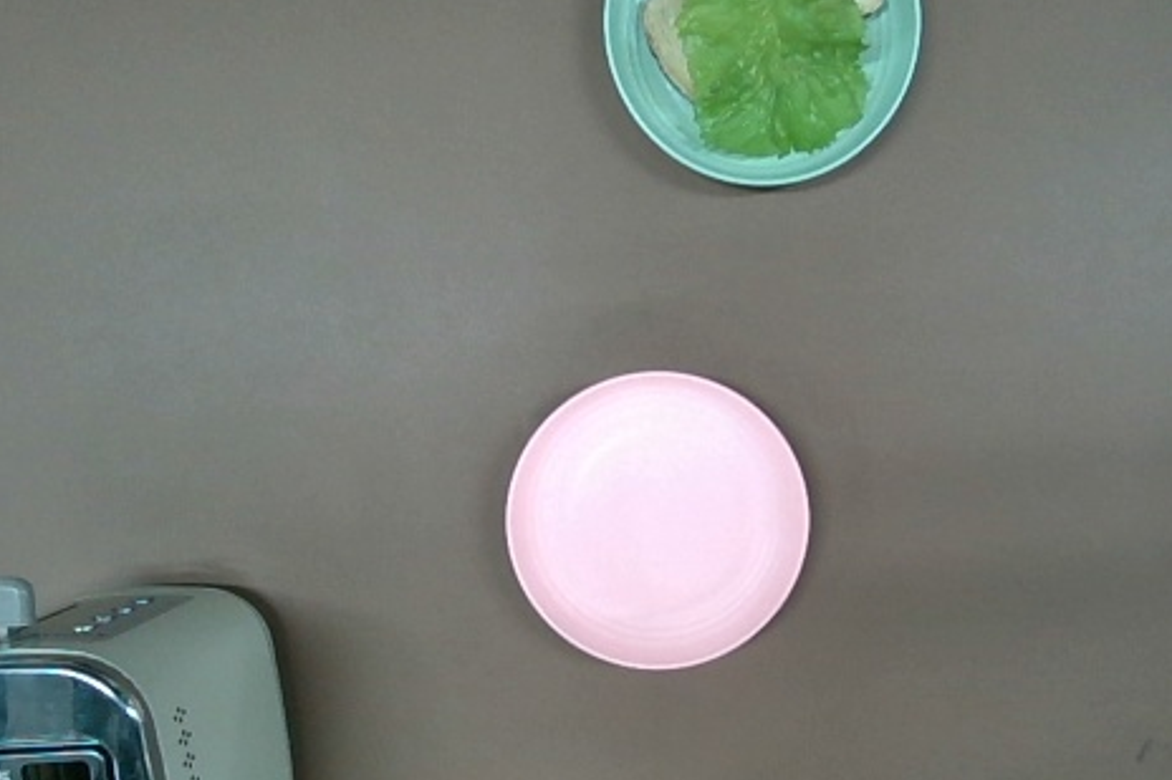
**Let me know the depth of the pink plate.
(A) 26.1 in
(B) 52.4 in**
(A) 26.1 in

**I'm wondering whether the pink plate is less wide than 10 in.
(A) Yes
(B) No**
(A) Yes

